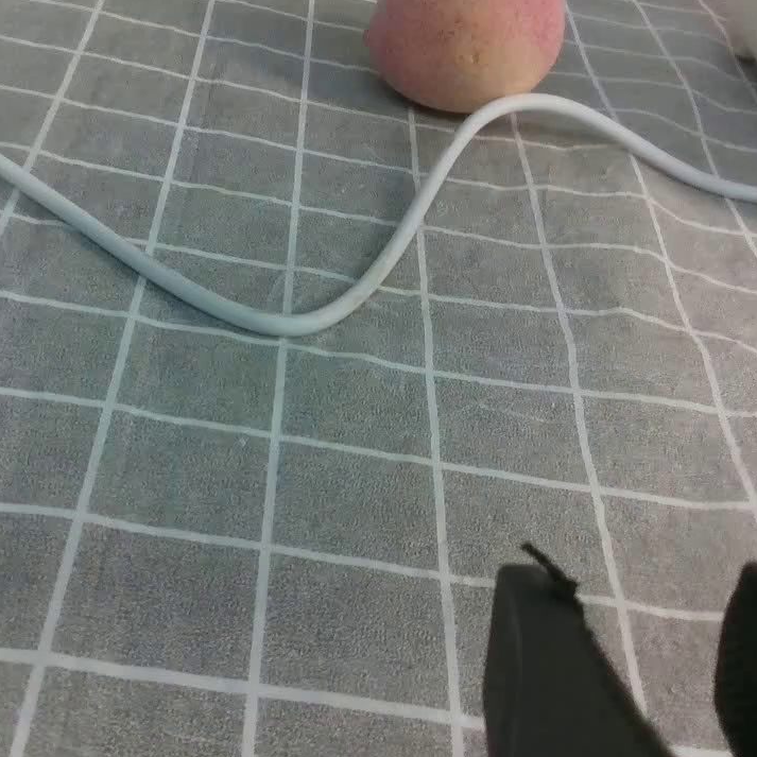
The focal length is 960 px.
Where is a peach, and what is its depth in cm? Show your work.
Pixel: (463, 47)
Edges: (372, 54), (557, 54)
Span in pixels = 557 - 372 = 185 px
Real span ≈ 7.6 cm
Depth = focal length × real span / span in pixels = 960 × 7.6 / 185 = 39.4 cm
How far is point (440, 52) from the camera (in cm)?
38.3
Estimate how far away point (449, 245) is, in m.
0.354
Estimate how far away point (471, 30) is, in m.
0.377
